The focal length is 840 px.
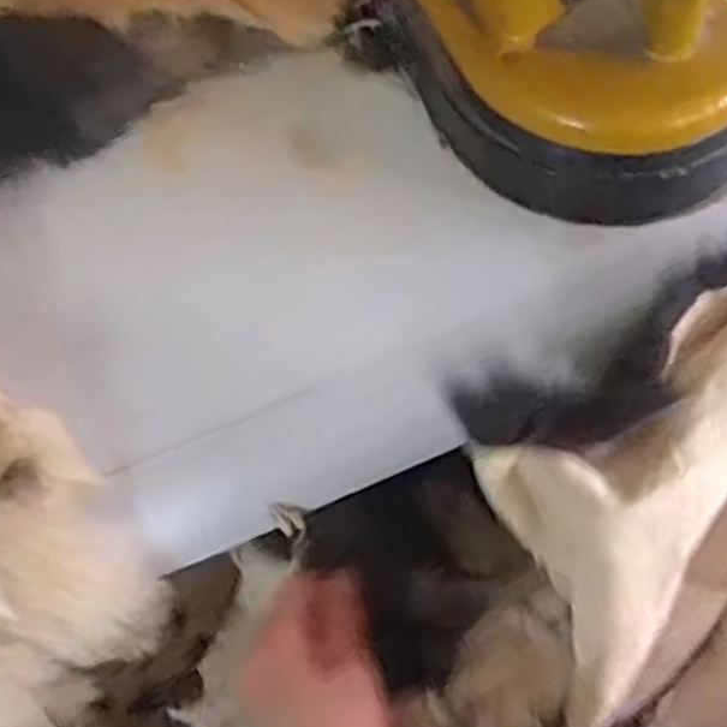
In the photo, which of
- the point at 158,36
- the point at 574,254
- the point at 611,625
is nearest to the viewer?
the point at 611,625

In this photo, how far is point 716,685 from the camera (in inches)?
16.21

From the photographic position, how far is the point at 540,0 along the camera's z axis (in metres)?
0.406

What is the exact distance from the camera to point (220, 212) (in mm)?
493

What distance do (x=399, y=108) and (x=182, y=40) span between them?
0.135m

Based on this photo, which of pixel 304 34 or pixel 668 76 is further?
pixel 304 34

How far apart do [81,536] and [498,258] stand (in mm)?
264

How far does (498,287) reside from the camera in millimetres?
481

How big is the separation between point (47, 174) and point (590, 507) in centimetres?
37.3

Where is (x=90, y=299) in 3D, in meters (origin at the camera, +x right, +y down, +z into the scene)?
(-0.140, -0.033, 0.464)

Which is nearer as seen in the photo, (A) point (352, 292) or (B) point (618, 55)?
(B) point (618, 55)

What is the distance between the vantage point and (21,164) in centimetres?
52.4

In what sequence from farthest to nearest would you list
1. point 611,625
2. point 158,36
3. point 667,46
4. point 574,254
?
point 158,36 > point 574,254 > point 667,46 > point 611,625

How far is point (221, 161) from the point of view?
1.640 ft

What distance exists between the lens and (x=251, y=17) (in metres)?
0.510

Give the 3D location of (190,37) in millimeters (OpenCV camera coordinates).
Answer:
(-100, -194, 518)

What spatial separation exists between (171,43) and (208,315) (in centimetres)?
17.1

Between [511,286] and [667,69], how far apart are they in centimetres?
14.3

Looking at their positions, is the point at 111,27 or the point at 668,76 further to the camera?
the point at 111,27

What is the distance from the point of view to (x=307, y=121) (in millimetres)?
506

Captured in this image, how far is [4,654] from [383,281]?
26.8 centimetres

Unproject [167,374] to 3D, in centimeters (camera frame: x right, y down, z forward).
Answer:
(-10.1, 0.6, 46.2)

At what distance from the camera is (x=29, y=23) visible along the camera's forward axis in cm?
51.5
